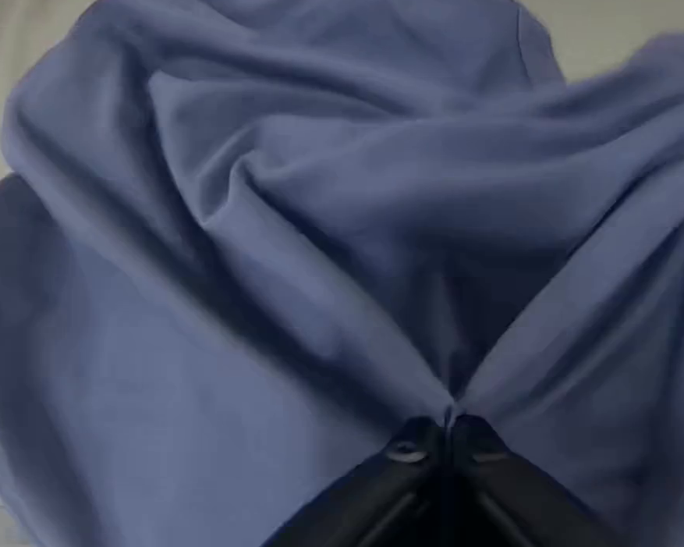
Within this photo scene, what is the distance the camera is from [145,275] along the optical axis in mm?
160

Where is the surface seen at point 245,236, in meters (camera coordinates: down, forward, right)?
(-0.012, 0.147, -0.033)

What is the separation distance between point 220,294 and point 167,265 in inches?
0.95

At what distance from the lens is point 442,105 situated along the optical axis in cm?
15.9

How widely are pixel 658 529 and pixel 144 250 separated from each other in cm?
20.5

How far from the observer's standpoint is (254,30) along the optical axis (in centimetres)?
19.6

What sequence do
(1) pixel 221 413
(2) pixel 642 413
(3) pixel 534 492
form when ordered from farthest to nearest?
(1) pixel 221 413 → (2) pixel 642 413 → (3) pixel 534 492

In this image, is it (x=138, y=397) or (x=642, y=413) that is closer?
(x=642, y=413)

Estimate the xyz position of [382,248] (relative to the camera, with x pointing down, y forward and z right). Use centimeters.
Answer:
(-0.8, 14.6, 1.3)

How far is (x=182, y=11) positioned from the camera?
0.650 ft

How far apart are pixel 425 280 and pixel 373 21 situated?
0.420ft

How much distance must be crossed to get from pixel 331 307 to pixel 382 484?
0.063 meters

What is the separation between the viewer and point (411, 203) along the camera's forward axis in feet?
0.461

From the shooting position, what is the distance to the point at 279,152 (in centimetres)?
16.2

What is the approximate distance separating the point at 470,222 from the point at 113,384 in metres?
0.158

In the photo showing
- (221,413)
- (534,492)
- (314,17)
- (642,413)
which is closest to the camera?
(534,492)

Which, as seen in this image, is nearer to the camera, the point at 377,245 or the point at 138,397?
the point at 377,245

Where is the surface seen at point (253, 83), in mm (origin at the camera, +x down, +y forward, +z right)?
(-80, 180, -41)

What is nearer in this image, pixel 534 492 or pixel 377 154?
pixel 534 492

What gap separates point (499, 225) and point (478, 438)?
0.072 m

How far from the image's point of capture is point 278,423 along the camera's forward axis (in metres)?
0.138

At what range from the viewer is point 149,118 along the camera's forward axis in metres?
0.191

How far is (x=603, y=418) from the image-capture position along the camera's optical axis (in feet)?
0.396
